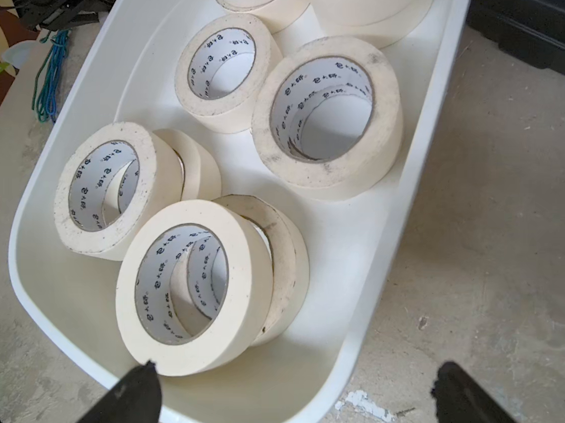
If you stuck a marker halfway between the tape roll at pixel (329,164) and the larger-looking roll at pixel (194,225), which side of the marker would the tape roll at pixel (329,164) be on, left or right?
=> right
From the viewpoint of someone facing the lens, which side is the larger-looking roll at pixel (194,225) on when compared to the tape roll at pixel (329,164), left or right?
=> right
